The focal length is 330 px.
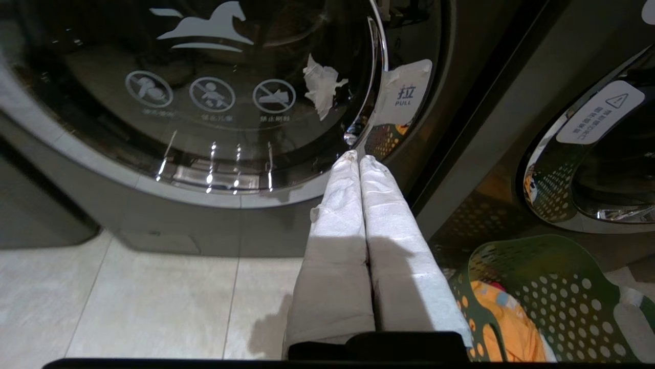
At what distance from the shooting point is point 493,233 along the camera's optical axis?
685mm

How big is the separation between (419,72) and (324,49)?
10.8cm

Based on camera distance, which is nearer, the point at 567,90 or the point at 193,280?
the point at 567,90

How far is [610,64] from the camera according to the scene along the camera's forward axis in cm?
34.2

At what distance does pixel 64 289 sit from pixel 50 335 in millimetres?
96

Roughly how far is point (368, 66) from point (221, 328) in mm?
655

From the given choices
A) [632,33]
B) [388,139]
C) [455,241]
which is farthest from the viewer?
[455,241]

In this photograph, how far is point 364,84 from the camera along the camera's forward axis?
1.224 feet

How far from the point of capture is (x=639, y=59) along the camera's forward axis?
33.5cm

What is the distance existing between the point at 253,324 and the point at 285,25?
653 millimetres

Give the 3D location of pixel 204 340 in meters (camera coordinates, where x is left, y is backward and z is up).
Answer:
(0.269, -0.730, -0.335)

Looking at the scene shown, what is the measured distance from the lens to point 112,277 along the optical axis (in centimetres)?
78.1

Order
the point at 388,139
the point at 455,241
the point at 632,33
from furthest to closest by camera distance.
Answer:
the point at 455,241 > the point at 388,139 > the point at 632,33

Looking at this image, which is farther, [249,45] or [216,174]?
[216,174]

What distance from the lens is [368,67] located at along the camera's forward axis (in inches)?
13.98

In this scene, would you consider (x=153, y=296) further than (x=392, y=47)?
Yes

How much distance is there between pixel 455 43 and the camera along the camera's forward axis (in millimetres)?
335

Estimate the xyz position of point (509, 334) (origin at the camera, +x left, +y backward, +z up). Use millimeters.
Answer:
(-368, -660, -293)

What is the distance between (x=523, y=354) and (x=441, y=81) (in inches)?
23.12

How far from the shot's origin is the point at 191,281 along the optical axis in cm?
79.1

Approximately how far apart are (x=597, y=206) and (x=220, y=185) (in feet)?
2.109

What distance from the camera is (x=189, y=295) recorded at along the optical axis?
77.4cm

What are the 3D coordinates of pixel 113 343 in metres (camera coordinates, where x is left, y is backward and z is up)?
(0.460, -0.714, -0.334)
